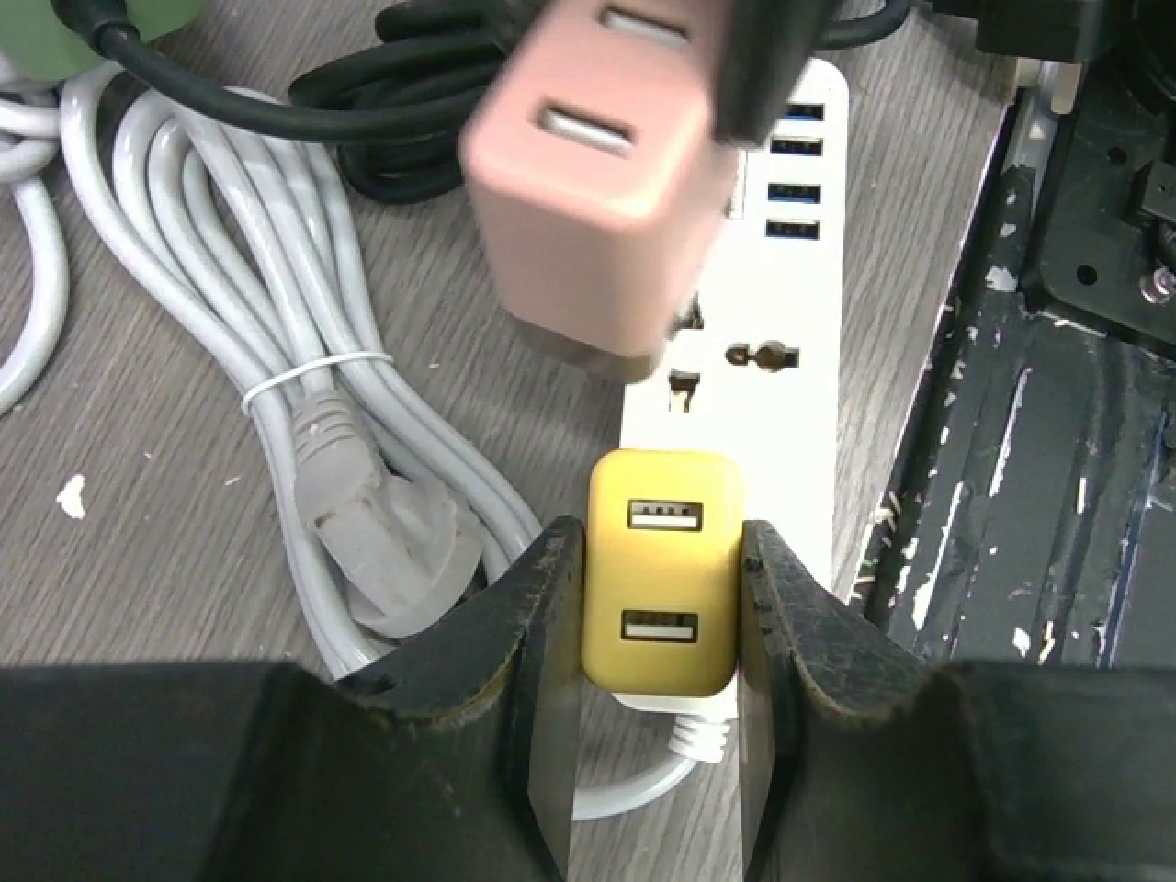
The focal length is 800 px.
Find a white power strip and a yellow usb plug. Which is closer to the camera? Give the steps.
White power strip: at (745, 412), depth ≈ 18.2 cm
Yellow usb plug: at (664, 531), depth ≈ 13.0 cm
Depths: 13.0 < 18.2
Closer to the camera: yellow usb plug
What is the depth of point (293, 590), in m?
0.194
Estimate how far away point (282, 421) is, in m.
0.182
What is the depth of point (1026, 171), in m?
0.237
